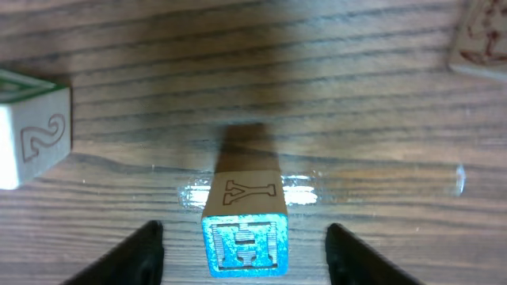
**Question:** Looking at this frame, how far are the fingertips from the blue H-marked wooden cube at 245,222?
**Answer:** It's 1.1 cm.

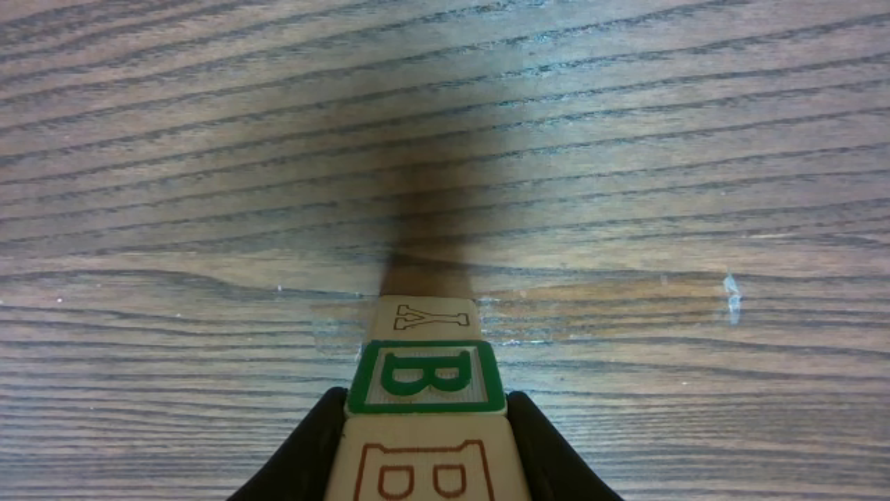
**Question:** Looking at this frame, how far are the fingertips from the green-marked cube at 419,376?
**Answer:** It's 1.1 cm.

